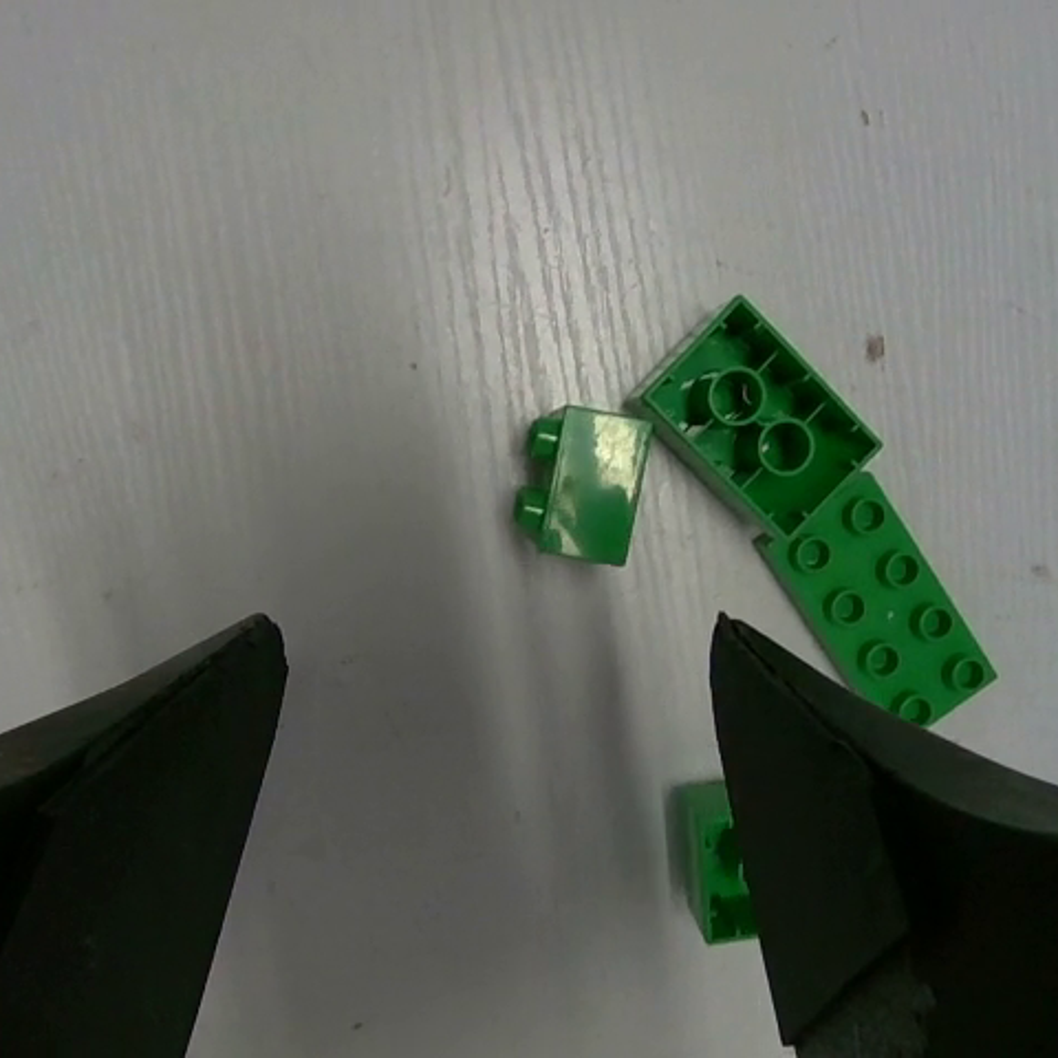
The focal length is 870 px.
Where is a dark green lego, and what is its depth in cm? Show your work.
Position in the image: (735, 402)
Endpoints: (684, 349), (830, 495)
Span in the image = √((830 − 684)² + (495 − 349)²) = 206 px
True span ≈ 4.7 cm
Distance from the camera = focal length × true span / span in the image = 870 × 4.7 / 206 = 19.8 cm
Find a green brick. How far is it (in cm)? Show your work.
Position in the image: (587, 452)
Endpoints: (566, 554), (594, 411)
Span in the image = √((594 − 566)² + (554 − 411)²) = 146 px
True span ≈ 3.1 cm
Distance from the camera = focal length × true span / span in the image = 870 × 3.1 / 146 = 18.5 cm
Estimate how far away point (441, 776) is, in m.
0.218
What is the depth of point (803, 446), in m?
0.196
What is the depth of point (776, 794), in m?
0.110
